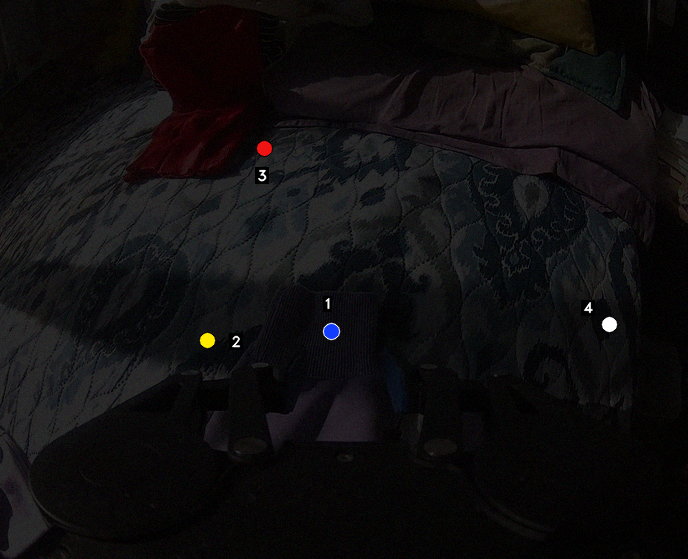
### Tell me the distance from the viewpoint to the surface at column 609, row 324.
about 19.7 centimetres

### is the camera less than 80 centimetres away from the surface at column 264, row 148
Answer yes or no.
yes

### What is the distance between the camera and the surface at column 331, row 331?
about 20.2 centimetres

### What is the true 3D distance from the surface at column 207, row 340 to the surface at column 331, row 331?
about 9.9 centimetres

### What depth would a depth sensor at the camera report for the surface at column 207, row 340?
about 22.5 centimetres

